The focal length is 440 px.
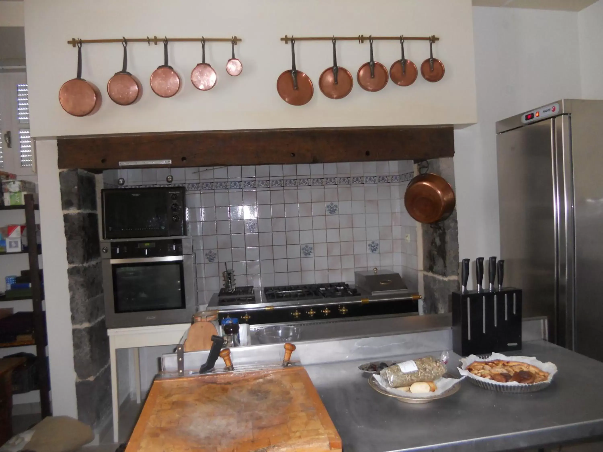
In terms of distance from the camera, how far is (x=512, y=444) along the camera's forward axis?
3.50 feet

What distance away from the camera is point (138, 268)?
2.85m

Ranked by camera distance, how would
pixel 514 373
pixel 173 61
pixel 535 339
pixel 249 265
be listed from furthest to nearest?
1. pixel 249 265
2. pixel 173 61
3. pixel 535 339
4. pixel 514 373

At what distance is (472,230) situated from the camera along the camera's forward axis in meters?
2.72

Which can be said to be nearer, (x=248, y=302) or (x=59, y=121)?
(x=59, y=121)

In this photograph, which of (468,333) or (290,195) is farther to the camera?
(290,195)

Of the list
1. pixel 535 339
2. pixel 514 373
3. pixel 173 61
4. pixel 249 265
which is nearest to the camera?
pixel 514 373

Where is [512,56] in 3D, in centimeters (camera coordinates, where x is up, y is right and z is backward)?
(107, 134, -276)

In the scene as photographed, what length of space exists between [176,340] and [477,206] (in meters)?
2.10

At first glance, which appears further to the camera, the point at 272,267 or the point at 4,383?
the point at 272,267

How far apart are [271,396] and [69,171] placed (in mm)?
1935

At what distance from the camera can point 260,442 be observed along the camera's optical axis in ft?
3.34

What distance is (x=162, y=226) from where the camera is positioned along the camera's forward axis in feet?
9.36

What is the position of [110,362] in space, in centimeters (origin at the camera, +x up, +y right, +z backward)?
(-87, -121, -277)

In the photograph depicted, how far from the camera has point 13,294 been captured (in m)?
2.93

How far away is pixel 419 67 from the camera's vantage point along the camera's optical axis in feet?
7.84

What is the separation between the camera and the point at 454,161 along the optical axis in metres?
2.69

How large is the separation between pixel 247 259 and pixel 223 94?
63.2 inches

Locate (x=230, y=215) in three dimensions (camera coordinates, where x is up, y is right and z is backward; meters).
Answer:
(0.09, -0.58, -3.53)

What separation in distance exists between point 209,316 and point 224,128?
1051 mm

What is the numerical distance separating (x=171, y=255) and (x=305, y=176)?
1.30m

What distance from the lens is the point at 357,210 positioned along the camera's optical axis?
3674 mm

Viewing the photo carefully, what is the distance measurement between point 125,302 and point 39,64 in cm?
146
